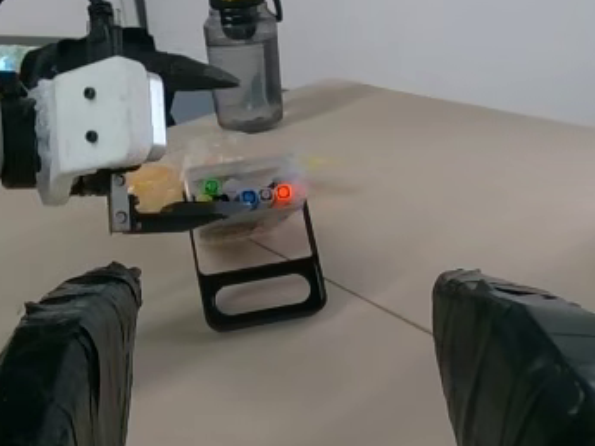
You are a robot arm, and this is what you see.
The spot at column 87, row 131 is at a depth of 11.8 in.
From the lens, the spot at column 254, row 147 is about 28.3 in away.
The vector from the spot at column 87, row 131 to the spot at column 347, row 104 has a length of 21.8 in.
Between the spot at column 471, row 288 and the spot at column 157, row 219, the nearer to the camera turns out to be the spot at column 471, row 288.
